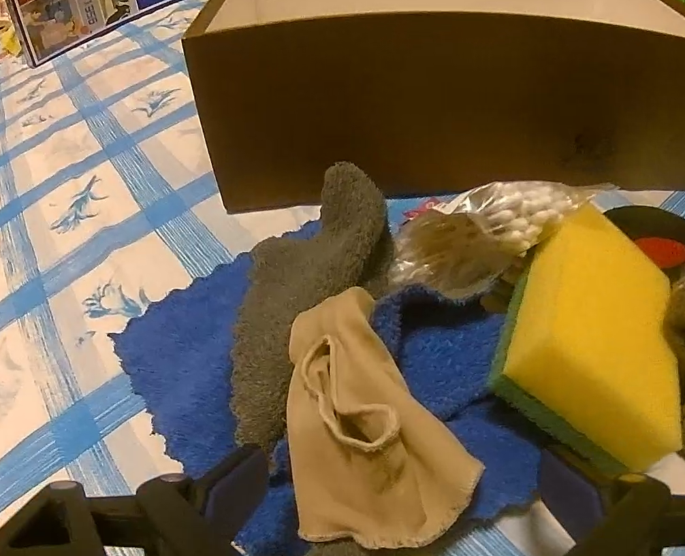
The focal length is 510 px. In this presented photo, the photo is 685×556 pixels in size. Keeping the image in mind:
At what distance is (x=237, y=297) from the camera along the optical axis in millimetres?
260

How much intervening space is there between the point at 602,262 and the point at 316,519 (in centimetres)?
14.8

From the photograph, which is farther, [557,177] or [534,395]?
[557,177]

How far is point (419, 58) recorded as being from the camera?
0.242 meters

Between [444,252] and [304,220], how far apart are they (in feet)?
0.406

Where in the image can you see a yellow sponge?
[590,339]

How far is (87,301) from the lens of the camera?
27.9cm

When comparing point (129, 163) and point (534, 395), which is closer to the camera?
point (534, 395)

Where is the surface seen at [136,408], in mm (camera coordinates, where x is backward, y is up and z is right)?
(-227, -61, -102)

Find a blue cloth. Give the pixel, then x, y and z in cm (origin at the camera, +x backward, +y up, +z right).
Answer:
[453, 358], at (-19.5, -3.2, 4.3)

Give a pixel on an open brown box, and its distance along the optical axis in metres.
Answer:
(468, 120), 0.270 metres

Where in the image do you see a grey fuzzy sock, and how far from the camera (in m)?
(311,277), 0.234 m

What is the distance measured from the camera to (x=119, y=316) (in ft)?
0.877

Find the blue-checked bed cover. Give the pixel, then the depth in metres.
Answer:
[45, 222], 0.338 metres

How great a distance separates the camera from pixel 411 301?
0.203 meters

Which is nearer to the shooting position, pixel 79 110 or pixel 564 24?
pixel 564 24

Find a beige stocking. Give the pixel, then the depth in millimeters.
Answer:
[365,441], 155 millimeters

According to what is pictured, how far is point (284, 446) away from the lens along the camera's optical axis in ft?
0.598

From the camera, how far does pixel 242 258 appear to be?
28.3cm

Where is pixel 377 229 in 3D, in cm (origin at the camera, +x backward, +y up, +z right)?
(-24.4, 2.3, 1.7)

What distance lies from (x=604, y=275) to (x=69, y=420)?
25.7 centimetres

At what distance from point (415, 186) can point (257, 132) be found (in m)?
0.101

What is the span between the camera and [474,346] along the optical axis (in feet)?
0.648
